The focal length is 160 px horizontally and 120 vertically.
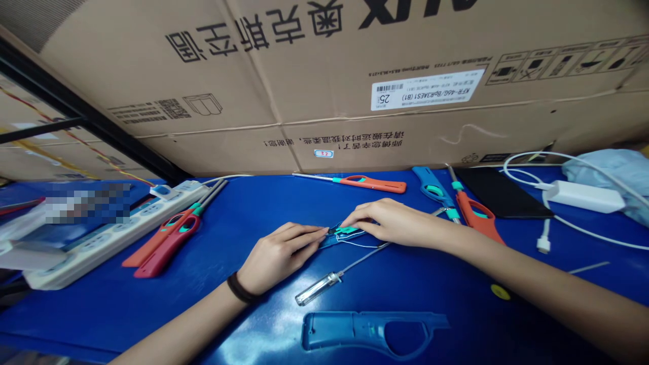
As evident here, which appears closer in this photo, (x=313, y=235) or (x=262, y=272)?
(x=262, y=272)

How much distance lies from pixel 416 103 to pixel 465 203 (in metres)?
0.231

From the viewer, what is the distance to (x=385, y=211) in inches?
7.46

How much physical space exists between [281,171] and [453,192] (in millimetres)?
392

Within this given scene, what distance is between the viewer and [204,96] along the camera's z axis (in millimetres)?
279

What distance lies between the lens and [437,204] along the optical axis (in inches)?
12.07

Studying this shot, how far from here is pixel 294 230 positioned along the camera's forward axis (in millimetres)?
235

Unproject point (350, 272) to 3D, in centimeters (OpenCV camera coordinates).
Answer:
(2.7, 16.1, 21.9)

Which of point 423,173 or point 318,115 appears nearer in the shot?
point 318,115

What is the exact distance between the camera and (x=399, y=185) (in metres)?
0.331

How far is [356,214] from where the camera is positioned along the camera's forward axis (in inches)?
8.75

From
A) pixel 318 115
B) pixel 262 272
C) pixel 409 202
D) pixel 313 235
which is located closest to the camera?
pixel 262 272

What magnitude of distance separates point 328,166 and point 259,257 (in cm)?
28.2

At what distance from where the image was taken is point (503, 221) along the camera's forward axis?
25.3 cm

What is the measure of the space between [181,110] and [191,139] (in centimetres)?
8.9

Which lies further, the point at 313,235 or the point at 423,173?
the point at 423,173

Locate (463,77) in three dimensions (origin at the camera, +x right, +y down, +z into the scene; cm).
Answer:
(18.5, -19.1, 22.5)

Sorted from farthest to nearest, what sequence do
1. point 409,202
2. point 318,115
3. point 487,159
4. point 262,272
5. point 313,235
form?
point 487,159 > point 409,202 > point 318,115 > point 313,235 > point 262,272

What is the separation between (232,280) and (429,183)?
0.383 meters

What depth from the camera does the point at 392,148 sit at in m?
0.342

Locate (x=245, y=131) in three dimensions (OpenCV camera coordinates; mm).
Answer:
(-175, -139, 337)

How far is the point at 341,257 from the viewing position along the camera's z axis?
24.6cm

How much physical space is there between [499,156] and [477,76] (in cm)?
24.0
